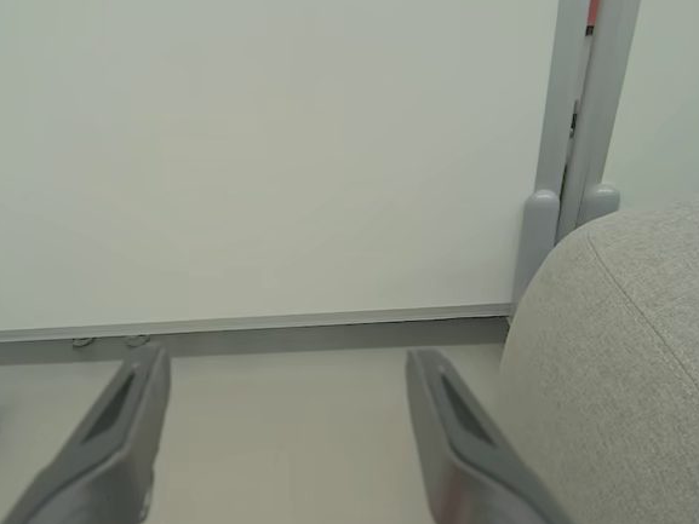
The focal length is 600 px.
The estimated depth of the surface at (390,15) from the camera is 0.654 meters.
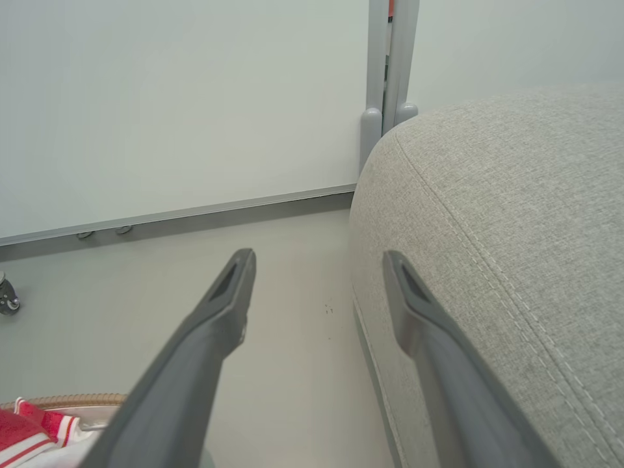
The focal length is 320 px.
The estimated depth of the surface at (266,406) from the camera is 0.448 meters.
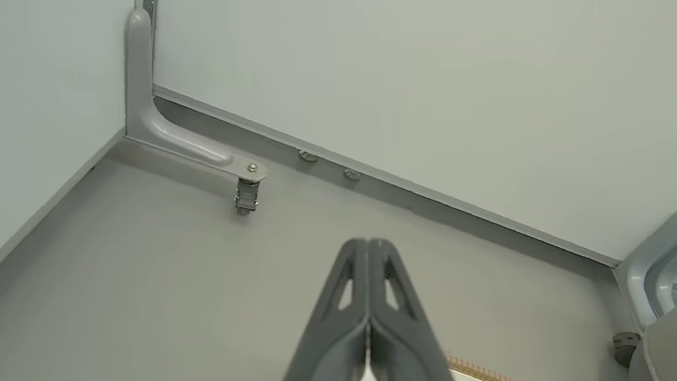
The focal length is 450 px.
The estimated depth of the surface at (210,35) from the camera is 0.716 meters.
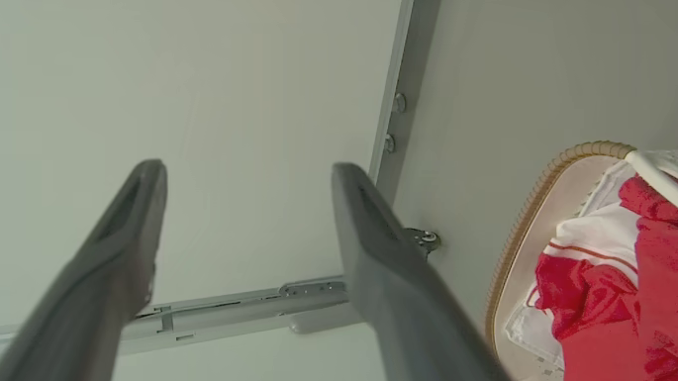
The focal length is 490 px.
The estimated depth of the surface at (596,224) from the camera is 0.482 meters.
